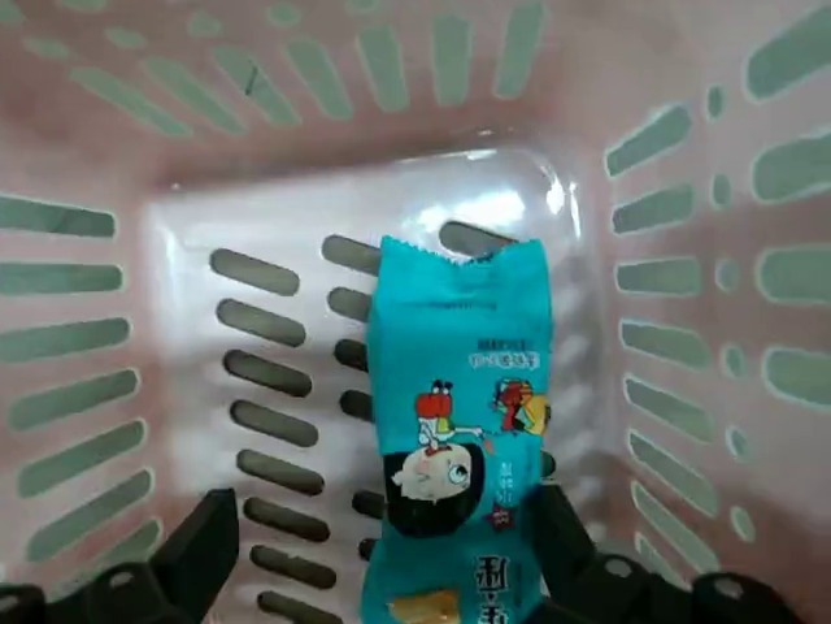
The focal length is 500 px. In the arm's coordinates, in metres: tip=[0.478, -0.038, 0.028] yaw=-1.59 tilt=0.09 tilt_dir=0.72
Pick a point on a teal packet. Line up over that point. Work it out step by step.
Teal packet: pixel (460, 334)
Going straight down, the gripper lands at: (389, 490)
Gap right in the picture: about 0.022 m
Gap up in the picture: about 0.049 m
Picture right, in the arm's axes = (cos(yaw), sin(yaw)) = (cos(-1.59), sin(-1.59)) = (-0.019, -1.000)
Picture up, in the arm's axes = (-sin(yaw), cos(yaw)) = (1.000, -0.019)
Move = gap right * picture right + gap up * picture up = 0.022 * (-0.019, -1.000) + 0.049 * (1.000, -0.019) = (0.049, -0.023) m
Goal = tip + move = (0.478, -0.038) + (0.049, -0.023) = (0.527, -0.061) m
Distance to move = sqrt(0.049^2 + (-0.023)^2) = 0.054 m
Lined up before the move (within 0.02 m)? 0.054 >= 0.02, so no
